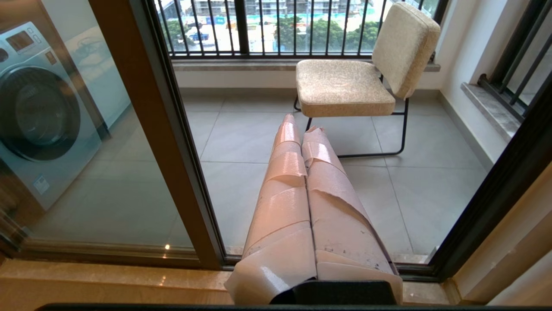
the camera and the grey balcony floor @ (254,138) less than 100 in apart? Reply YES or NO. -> YES
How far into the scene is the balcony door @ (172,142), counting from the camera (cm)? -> 74 cm
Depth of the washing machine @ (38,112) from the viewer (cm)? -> 71 cm
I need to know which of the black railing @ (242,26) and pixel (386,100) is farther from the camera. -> the black railing @ (242,26)
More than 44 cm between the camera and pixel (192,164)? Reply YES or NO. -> YES
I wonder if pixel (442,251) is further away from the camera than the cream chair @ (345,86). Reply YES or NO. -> NO
